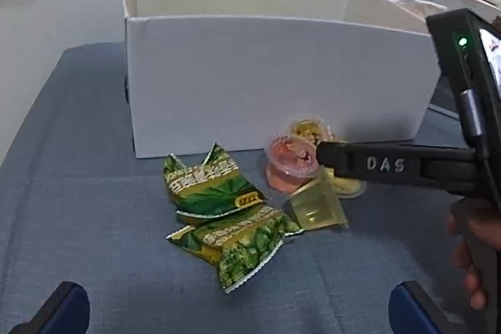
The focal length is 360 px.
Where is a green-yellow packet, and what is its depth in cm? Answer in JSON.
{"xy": [210, 189], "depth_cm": 24.2}
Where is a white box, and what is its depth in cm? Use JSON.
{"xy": [230, 56], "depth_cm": 25.2}
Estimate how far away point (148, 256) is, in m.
0.23
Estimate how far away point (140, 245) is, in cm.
23.2
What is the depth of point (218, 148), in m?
0.27
